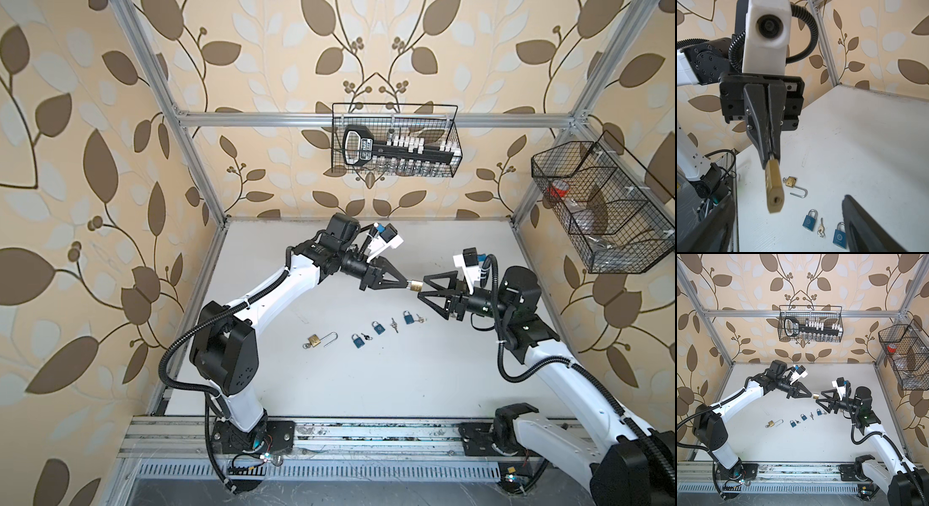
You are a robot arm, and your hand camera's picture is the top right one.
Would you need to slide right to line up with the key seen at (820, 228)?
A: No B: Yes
B
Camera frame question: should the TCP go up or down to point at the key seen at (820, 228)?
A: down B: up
A
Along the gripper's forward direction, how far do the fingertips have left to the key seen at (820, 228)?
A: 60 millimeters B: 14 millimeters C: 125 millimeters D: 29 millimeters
C
